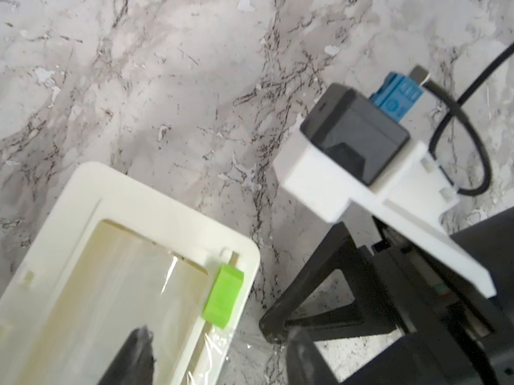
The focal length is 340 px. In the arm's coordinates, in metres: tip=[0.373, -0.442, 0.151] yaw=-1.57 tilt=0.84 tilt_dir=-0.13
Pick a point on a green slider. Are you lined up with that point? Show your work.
Green slider: pixel (227, 285)
Where the gripper would land if lowered vertically: (195, 322)
Gap right in the picture ≈ 0.013 m
Gap up in the picture ≈ 0.014 m
Picture right, in the arm's axes = (cos(yaw), sin(yaw)) = (cos(-1.57), sin(-1.57)) = (0.001, -1.000)
Picture up, in the arm's axes = (-sin(yaw), cos(yaw)) = (1.000, 0.001)
Move = gap right × picture right + gap up × picture up = 0.013 × (0.001, -1.000) + 0.014 × (1.000, 0.001) = (0.014, -0.013) m
Target = tip + move = (0.373, -0.442) + (0.014, -0.013) = (0.387, -0.455) m
Length of the move = √(0.014² + (-0.013)²) = 0.019 m
Lined up (within 0.02 m)? 0.019 < 0.02, so yes
